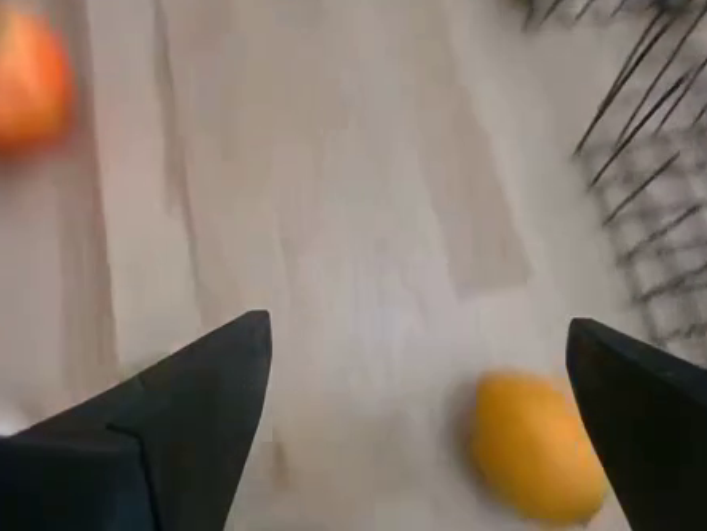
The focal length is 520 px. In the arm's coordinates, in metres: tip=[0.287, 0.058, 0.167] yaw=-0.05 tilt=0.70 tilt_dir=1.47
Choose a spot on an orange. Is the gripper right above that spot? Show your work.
Orange: pixel (534, 445)
Spot straight below the gripper: (383, 393)
Gap right in the image ≈ 0.066 m
Gap up in the image ≈ -0.025 m
Image right, in the arm's axes = (cos(yaw), sin(yaw)) = (cos(-0.05), sin(-0.05)) = (0.999, -0.050)
Image up, in the arm's axes = (-sin(yaw), cos(yaw)) = (0.050, 0.999)
Move = gap right × image right + gap up × image up = 0.066 × (0.999, -0.050) + (-0.025) × (0.050, 0.999) = (0.065, -0.028) m
Goal = tip + move = (0.287, 0.058) + (0.065, -0.028) = (0.352, 0.030) m
Length of the move = √(0.065² + (-0.028)²) = 0.071 m
Lined up (within 0.02 m)? 0.071 ≥ 0.02, so no
